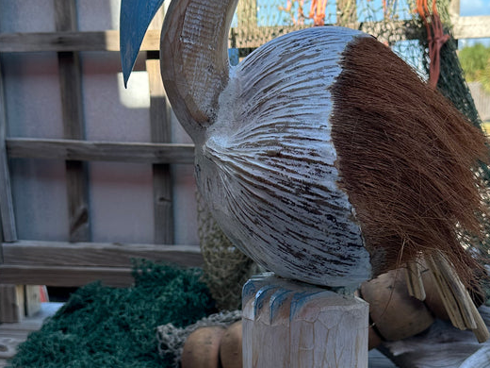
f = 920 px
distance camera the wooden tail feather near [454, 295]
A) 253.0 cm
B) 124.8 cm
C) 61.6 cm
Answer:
C
